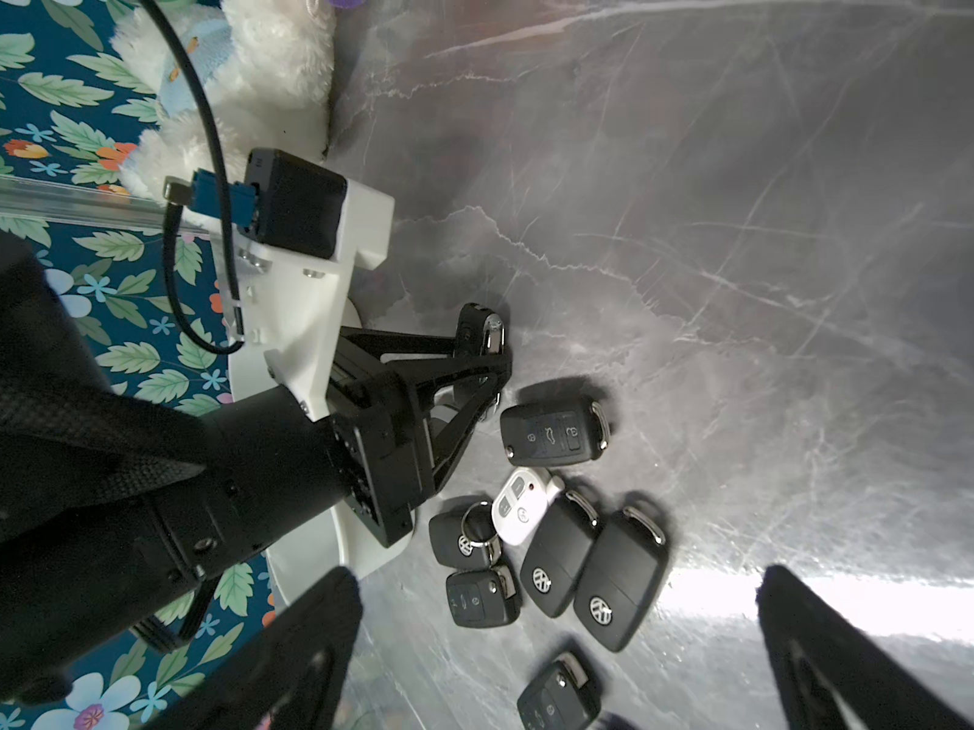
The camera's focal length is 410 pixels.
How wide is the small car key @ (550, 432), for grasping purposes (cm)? Close to 3.2 centimeters.
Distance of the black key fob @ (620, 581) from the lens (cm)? Depth: 19.4 centimeters.
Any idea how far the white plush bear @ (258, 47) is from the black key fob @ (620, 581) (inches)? Roughly 14.4 inches in a straight line.
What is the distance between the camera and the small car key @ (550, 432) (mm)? It's roughly 213 millimeters from the lens.
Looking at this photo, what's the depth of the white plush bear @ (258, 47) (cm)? Looks like 26.2 centimeters.
